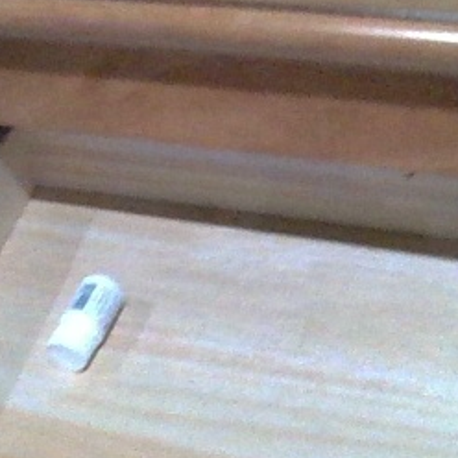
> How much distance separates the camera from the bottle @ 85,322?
approximately 44.5 cm
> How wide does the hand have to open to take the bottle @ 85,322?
approximately 2.9 cm
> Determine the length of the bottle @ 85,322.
approximately 6.2 cm
